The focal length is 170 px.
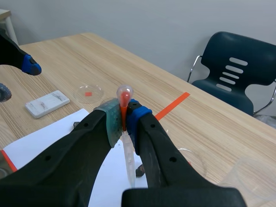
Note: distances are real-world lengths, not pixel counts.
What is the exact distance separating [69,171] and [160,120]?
0.440 meters

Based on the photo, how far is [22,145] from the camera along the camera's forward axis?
0.378 metres

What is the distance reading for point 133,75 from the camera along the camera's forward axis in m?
0.662

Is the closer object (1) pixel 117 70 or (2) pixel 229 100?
(1) pixel 117 70

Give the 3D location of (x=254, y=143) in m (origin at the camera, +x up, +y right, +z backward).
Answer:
(-0.116, 0.327, -0.479)

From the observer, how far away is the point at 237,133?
0.498m

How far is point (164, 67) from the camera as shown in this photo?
4.450ft

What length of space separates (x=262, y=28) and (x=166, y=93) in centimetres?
91.8

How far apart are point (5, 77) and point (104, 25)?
0.844 m

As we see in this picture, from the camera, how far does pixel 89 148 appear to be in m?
0.084

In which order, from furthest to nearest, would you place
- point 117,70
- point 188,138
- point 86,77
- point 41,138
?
point 117,70
point 86,77
point 188,138
point 41,138

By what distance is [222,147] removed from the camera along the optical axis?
452 mm

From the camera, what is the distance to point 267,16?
3.286 feet

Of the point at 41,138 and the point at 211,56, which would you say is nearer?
the point at 41,138

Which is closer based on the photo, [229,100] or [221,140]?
[221,140]

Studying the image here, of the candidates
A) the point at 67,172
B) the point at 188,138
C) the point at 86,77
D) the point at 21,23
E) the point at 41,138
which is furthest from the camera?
the point at 21,23

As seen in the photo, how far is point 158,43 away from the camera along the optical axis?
1.238m

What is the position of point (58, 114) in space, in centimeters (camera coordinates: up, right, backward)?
(-3.4, -22.6, -46.3)

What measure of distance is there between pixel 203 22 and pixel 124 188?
1117 millimetres

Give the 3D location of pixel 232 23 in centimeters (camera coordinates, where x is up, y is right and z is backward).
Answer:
(50.5, 58.9, -106.2)

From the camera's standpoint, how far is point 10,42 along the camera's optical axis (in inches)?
9.94

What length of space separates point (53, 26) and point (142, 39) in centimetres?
72.9

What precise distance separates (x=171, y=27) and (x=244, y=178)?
3.493ft
